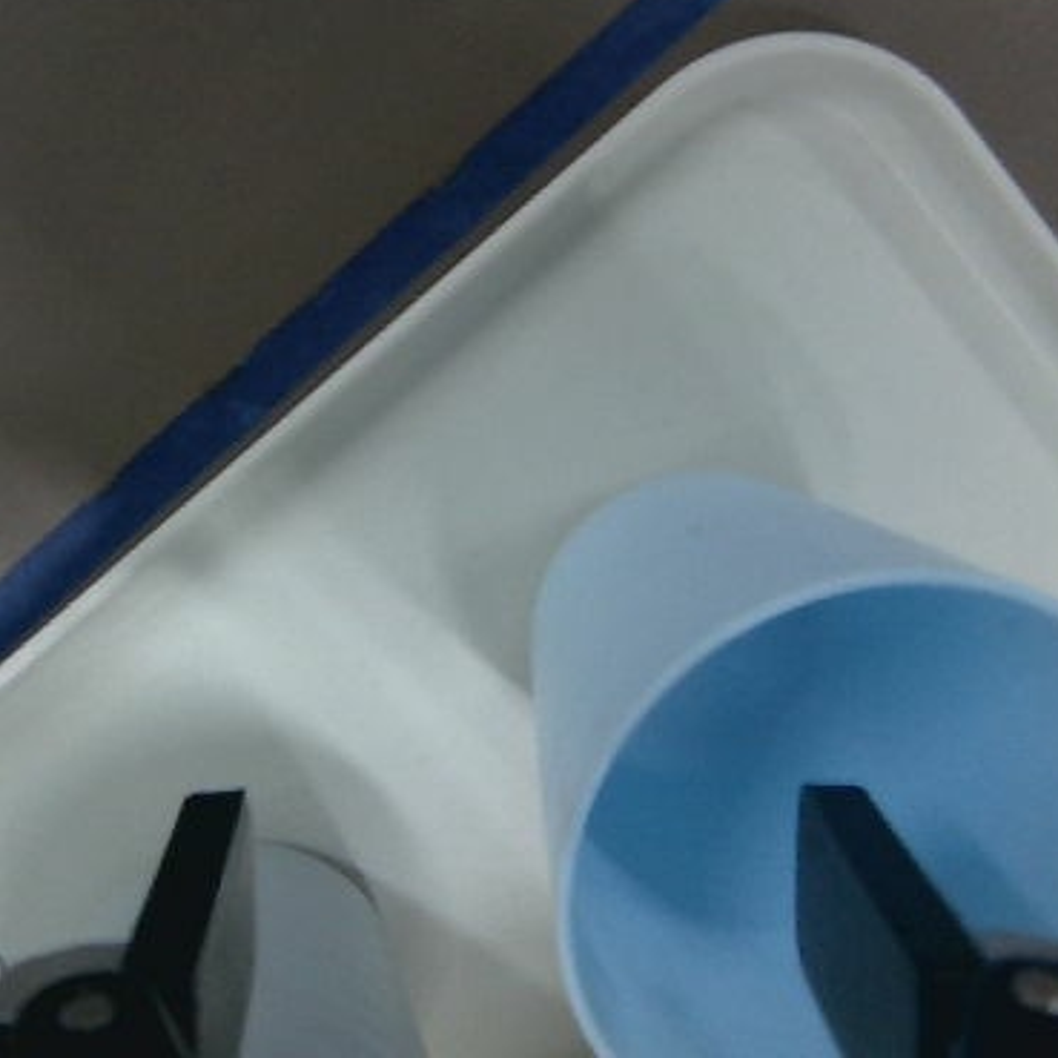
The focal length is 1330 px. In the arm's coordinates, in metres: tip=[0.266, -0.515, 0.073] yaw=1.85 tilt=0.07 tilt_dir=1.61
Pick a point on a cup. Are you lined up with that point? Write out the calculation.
Cup: pixel (718, 701)
Going straight down, the gripper lands at: (516, 835)
Error right in the picture: about 0.044 m
Error up in the picture: about -0.010 m (measured parallel to the ground, though from here the point appears above the landing spot)
Picture right, in the arm's axes = (cos(yaw), sin(yaw)) = (cos(1.85), sin(1.85)) = (-0.276, 0.961)
Picture up, in the arm's axes = (-sin(yaw), cos(yaw)) = (-0.961, -0.276)
Move = error right * picture right + error up * picture up = 0.044 * (-0.276, 0.961) + (-0.010) * (-0.961, -0.276) = (-0.003, 0.045) m
New position = tip + move = (0.266, -0.515) + (-0.003, 0.045) = (0.263, -0.470) m
Length of the move = sqrt((-0.003)^2 + 0.045^2) = 0.045 m
Lined up (within 0.02 m)? 0.045 >= 0.02, so no
